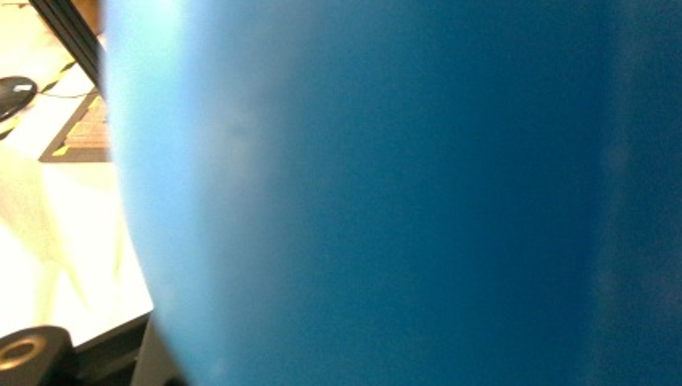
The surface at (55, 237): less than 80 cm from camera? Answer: yes
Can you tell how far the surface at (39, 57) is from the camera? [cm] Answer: It's roughly 171.5 cm from the lens.
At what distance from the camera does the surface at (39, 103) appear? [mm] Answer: 1505 mm, roughly.
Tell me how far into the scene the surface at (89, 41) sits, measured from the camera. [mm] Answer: Looks like 1304 mm.
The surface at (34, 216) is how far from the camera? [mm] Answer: 335 mm from the camera.
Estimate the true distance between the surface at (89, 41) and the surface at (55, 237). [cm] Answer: It's about 133.8 cm.
